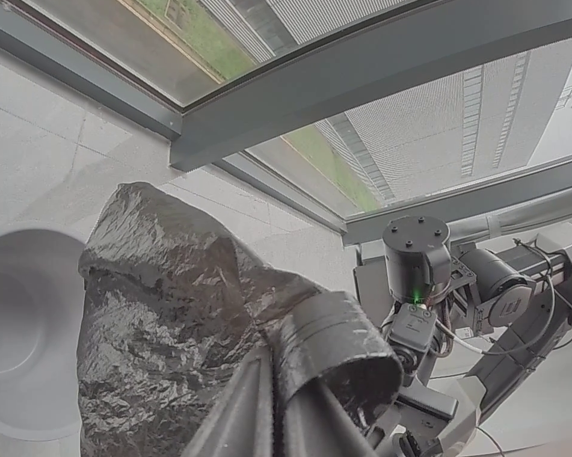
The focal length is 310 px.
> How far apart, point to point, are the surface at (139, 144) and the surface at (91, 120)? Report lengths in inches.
about 5.2 in
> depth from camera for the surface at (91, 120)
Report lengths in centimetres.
about 55.2 cm
